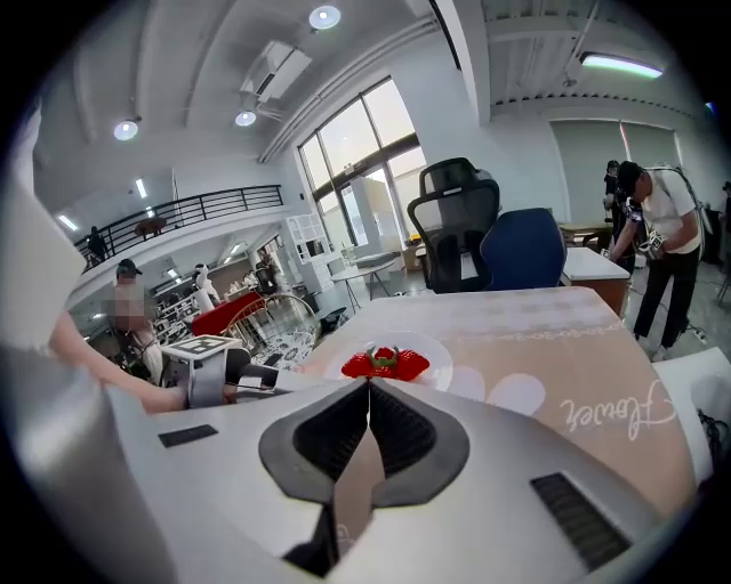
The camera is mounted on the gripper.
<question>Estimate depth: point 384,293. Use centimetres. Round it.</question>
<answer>Somewhere near 269 cm.</answer>
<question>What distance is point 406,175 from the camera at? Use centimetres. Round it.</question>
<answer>331 cm.</answer>
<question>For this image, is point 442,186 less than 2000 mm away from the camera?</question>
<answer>yes</answer>
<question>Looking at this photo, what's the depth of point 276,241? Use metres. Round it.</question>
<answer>Maybe 5.53 m.</answer>
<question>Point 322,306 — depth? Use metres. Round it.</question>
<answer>Roughly 3.01 m from the viewpoint.</answer>
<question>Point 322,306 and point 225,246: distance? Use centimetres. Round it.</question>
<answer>That's roughly 461 cm.</answer>
